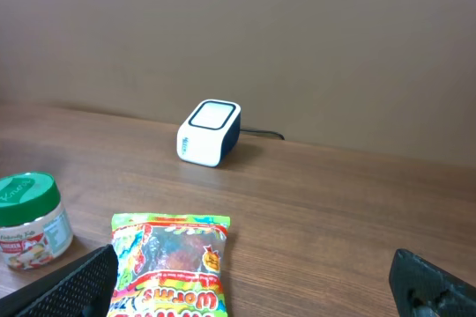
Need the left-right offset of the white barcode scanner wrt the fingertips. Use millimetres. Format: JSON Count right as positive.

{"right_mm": -82}

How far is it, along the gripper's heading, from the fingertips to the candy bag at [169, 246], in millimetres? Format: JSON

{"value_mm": 155}

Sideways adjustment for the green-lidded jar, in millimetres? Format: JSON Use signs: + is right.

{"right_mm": -223}

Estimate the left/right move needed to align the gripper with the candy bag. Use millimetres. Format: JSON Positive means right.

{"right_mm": -87}

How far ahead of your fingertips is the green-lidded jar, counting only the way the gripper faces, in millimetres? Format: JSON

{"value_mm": 152}

